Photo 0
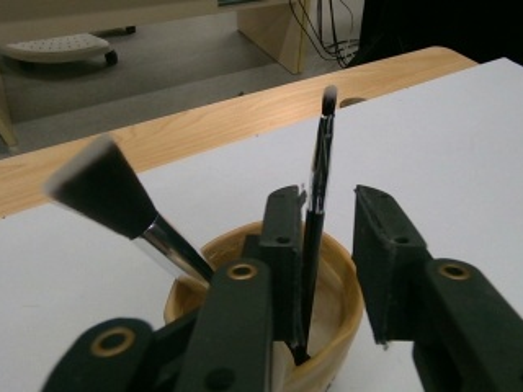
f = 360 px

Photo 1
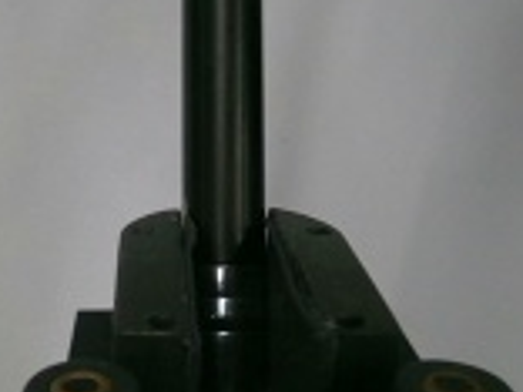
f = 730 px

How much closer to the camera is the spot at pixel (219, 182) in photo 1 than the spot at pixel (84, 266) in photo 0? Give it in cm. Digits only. 14.2
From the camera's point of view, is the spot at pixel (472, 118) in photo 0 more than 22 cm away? yes
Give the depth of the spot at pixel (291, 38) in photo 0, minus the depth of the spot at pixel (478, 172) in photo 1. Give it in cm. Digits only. 137.1
